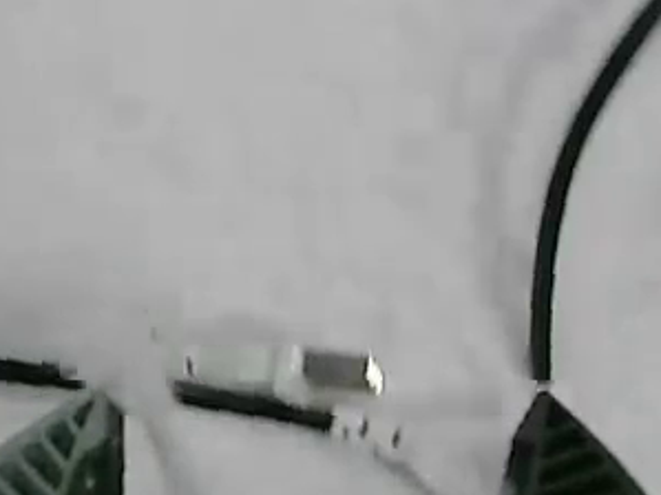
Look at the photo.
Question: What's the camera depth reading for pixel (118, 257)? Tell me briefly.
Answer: That's 21.4 cm.

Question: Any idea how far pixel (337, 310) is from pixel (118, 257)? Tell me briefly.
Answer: I get 4.9 cm.

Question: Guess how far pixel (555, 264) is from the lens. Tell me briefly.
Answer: 21.8 cm, roughly.

